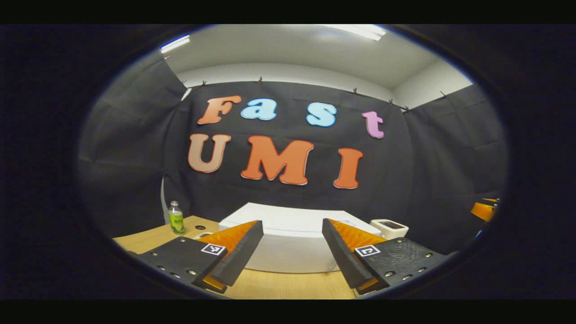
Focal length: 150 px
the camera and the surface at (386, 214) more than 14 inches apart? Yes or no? yes
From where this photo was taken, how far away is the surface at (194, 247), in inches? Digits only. 2.6
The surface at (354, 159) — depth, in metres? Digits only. 0.665
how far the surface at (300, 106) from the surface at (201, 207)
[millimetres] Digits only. 859
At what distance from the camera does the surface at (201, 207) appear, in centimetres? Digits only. 71.0
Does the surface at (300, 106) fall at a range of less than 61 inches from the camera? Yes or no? yes
